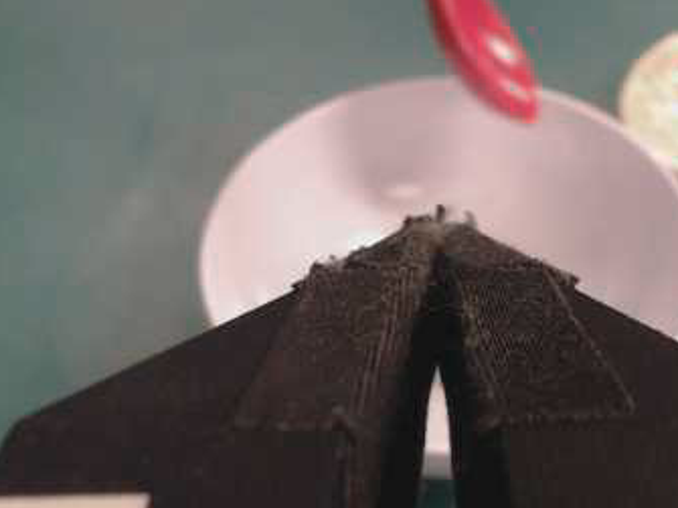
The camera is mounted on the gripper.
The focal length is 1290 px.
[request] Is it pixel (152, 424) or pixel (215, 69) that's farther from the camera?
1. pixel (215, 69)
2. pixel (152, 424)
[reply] 1
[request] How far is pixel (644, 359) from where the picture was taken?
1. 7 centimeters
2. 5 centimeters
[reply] 1
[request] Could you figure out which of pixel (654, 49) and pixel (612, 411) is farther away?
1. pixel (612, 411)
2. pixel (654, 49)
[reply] 2
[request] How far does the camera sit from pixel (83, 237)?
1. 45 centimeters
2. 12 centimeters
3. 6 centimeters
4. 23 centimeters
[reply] 1
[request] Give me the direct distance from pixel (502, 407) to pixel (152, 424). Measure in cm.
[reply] 2 centimeters
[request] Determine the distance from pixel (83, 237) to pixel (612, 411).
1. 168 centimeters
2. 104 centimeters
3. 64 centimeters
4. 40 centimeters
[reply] 4
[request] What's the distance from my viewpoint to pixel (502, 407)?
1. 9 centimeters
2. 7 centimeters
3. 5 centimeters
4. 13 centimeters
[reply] 2
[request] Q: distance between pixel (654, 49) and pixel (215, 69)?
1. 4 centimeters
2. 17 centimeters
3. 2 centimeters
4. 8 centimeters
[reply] 2
